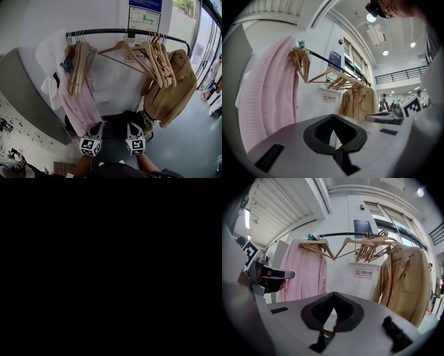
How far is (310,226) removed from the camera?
107.1 cm

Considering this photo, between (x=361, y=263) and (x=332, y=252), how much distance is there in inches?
17.33

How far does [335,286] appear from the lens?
690 millimetres

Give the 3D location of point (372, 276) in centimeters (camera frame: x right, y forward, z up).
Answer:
(51.6, 58.5, -13.8)

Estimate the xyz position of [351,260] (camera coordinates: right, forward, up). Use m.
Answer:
(0.232, 0.657, 0.075)

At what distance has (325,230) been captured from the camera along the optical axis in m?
0.910

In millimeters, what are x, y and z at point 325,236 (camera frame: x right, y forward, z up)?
(-82, 484, 300)

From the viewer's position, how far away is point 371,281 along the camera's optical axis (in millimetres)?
579

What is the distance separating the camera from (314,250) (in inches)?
15.47

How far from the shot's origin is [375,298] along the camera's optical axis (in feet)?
1.404

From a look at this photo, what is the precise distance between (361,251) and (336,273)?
41.1cm

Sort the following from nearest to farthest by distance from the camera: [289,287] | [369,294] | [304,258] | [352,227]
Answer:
[289,287], [304,258], [369,294], [352,227]

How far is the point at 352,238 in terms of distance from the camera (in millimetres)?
721

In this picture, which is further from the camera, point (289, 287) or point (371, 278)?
point (371, 278)

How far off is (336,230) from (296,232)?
4.196ft

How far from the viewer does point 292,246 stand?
262 millimetres

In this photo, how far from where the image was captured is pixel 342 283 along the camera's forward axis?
67.4 centimetres

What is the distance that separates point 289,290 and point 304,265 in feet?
0.618

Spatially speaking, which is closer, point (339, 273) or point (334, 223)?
point (339, 273)

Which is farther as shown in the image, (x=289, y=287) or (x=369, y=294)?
(x=369, y=294)

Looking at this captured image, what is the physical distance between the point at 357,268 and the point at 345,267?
0.158 meters

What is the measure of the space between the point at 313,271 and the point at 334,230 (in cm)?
83.8

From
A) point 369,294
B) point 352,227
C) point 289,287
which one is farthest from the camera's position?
point 352,227
